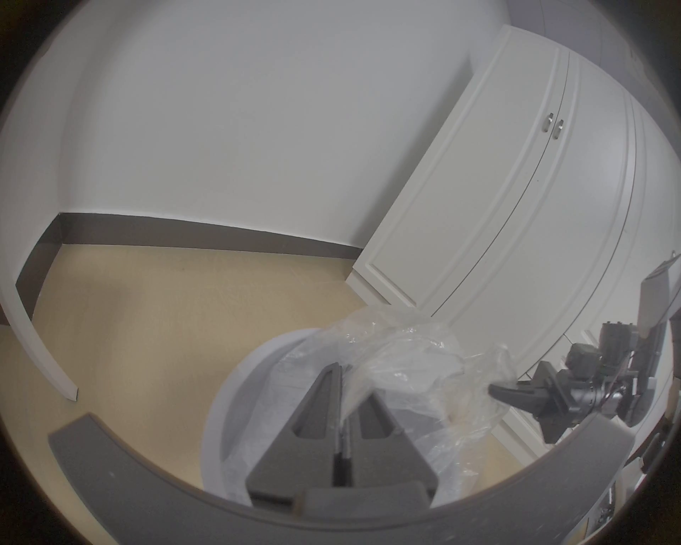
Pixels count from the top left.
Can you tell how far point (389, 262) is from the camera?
approximately 0.734 meters
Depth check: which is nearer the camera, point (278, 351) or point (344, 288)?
point (278, 351)
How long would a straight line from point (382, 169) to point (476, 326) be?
approximately 0.807 meters
